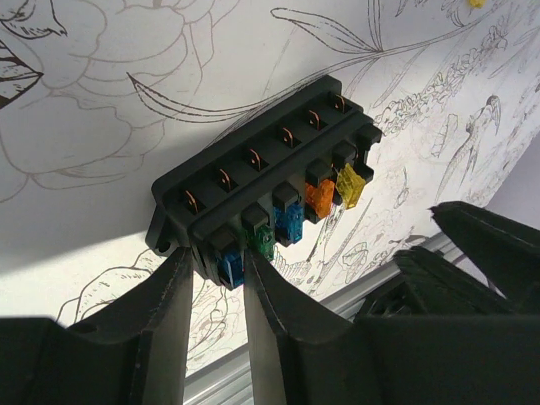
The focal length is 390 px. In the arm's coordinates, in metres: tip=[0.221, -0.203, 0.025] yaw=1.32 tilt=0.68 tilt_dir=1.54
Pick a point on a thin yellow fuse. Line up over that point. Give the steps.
Thin yellow fuse: at (351, 184)
Where the gripper would land: (205, 255)
Gap right in the image ~ 0.073 m
Gap up in the image ~ 0.005 m
Image right, in the arm's axes = (cos(yaw), sin(yaw)) = (cos(1.32), sin(1.32)) = (0.248, 0.969)
Image up, in the arm's axes = (-sin(yaw), cos(yaw)) = (-0.969, 0.248)
Move = gap right * image right + gap up * image up = 0.073 * (0.248, 0.969) + 0.005 * (-0.969, 0.248) = (0.013, 0.072) m
Goal = tip + move = (0.221, -0.203) + (0.013, 0.072) = (0.234, -0.131) m
Distance to move = sqrt(0.013**2 + 0.072**2) = 0.073 m
Lined up before the move (within 0.02 m)? 0.073 >= 0.02, so no
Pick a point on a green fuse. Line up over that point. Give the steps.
Green fuse: at (262, 241)
Where the gripper would land: (205, 255)
Gap right in the image ~ 0.017 m
Gap up in the image ~ 0.007 m
Image right, in the arm's axes = (cos(yaw), sin(yaw)) = (cos(1.32), sin(1.32)) = (0.248, 0.969)
Image up, in the arm's axes = (-sin(yaw), cos(yaw)) = (-0.969, 0.248)
Move = gap right * image right + gap up * image up = 0.017 * (0.248, 0.969) + 0.007 * (-0.969, 0.248) = (-0.003, 0.018) m
Goal = tip + move = (0.221, -0.203) + (-0.003, 0.018) = (0.218, -0.185) m
Distance to move = sqrt((-0.003)**2 + 0.018**2) = 0.018 m
Lined up before the move (within 0.02 m)? 0.018 < 0.02, so yes
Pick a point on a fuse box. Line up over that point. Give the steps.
Fuse box: at (277, 174)
Where the gripper would land: (205, 255)
Gap right in the image ~ 0.033 m
Gap up in the image ~ 0.025 m
Image right, in the arm's axes = (cos(yaw), sin(yaw)) = (cos(1.32), sin(1.32)) = (0.248, 0.969)
Image up, in the arm's axes = (-sin(yaw), cos(yaw)) = (-0.969, 0.248)
Move = gap right * image right + gap up * image up = 0.033 * (0.248, 0.969) + 0.025 * (-0.969, 0.248) = (-0.016, 0.038) m
Goal = tip + move = (0.221, -0.203) + (-0.016, 0.038) = (0.205, -0.165) m
Distance to move = sqrt((-0.016)**2 + 0.038**2) = 0.041 m
Lined up before the move (within 0.02 m)? 0.041 >= 0.02, so no
